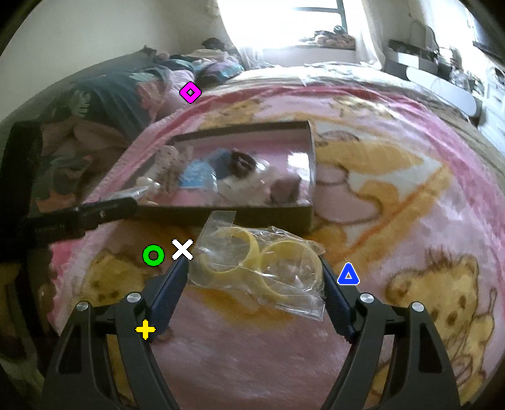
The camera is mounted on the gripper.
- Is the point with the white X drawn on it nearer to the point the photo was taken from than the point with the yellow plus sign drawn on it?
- No.
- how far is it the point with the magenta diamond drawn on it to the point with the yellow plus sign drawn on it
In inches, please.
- Around 42.5 in.
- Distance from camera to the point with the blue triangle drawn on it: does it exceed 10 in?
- No.
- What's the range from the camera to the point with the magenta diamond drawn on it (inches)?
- Around 34.4 in.
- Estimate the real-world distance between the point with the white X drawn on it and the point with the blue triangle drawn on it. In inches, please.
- Around 7.0 in.
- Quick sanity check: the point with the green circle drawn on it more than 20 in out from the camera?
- No.
